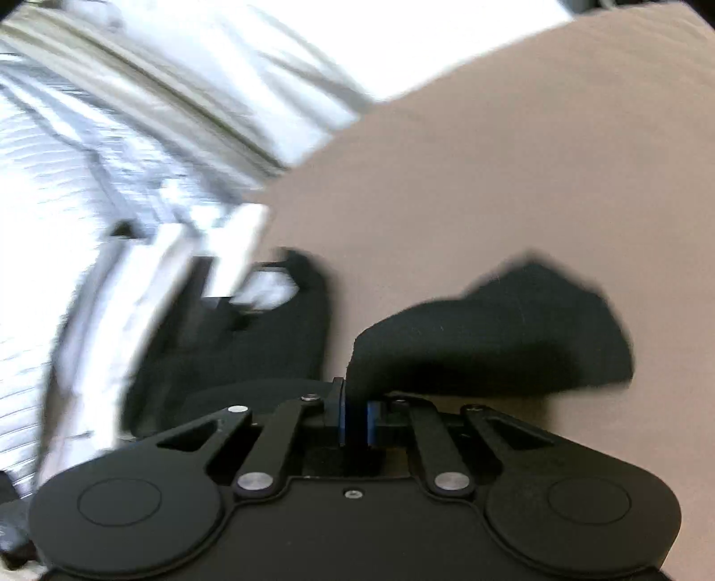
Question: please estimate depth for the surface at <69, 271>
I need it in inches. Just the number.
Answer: 28.2

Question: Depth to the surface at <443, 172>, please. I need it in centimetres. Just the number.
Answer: 28.0

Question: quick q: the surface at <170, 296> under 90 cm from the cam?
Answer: yes

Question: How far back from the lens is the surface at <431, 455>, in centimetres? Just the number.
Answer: 6.6

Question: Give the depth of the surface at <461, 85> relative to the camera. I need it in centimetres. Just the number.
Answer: 34.6

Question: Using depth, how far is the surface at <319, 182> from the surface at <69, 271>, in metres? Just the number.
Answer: 0.814

